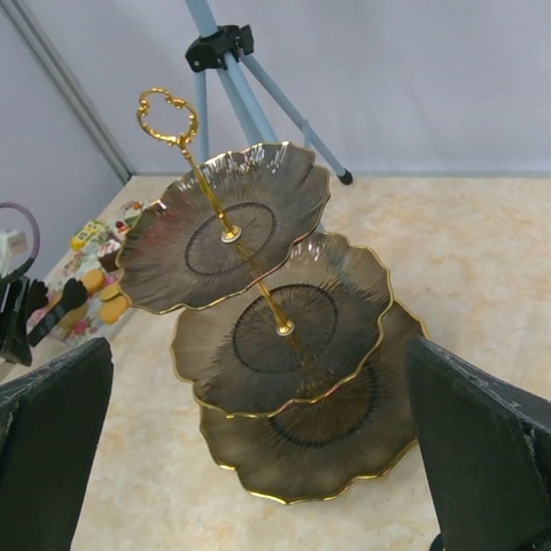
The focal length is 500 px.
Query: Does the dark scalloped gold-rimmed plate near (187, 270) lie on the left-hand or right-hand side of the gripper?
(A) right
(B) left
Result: B
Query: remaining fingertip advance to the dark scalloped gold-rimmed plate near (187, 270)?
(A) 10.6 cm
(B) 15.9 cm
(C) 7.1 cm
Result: B
